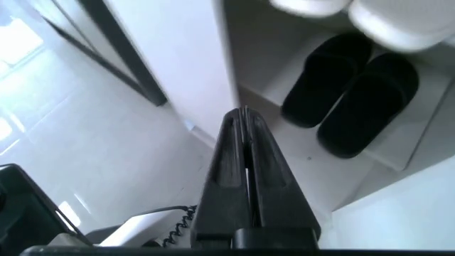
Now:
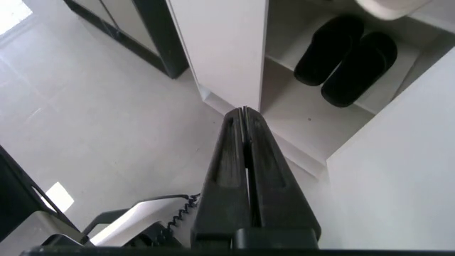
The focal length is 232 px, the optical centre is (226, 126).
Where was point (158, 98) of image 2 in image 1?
[140, 129]
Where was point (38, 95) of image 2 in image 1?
[17, 126]
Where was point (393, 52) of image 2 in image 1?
[414, 83]
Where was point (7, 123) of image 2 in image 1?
out of view
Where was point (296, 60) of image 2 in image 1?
[283, 93]
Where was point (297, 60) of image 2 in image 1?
[285, 94]
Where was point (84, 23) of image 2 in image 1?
[71, 48]
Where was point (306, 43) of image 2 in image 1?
[297, 72]
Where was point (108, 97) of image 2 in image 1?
[88, 127]
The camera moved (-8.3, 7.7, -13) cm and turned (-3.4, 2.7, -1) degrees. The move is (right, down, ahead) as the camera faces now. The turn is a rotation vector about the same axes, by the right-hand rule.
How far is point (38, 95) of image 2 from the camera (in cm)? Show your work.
Match in image 1: (17, 126)
Lens distortion: small
Without the rotation = (17, 126) rotated by (3.4, -2.7, 1) degrees = (-4, 108)
Parallax in x = -4 - 38 = -42 px
Pixels from centre = -4 - 226 = -230 px
Depth = (focal length · move right - pixels from centre · move ahead) / parallax = (232 · (-8.3) - (-230) · (-13)) / (-42) = (-1925.6 - 2990) / (-42) = -4915.6 / (-42) = 117.0 cm
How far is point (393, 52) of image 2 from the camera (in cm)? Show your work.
Match in image 1: (414, 83)
Lens distortion: small
Without the rotation = (414, 83) rotated by (3.4, -2.7, 1) degrees = (399, 74)
Parallax in y = 74 - 52 = 22 px
Pixels from centre = 74 - 126 = -52 px
Depth = (focal length · move down - pixels from centre · move ahead) / parallax = (232 · 7.7 - (-52) · (-13)) / 22 = (1786.4 - 676) / 22 = 1110.4 / 22 = 50.5 cm
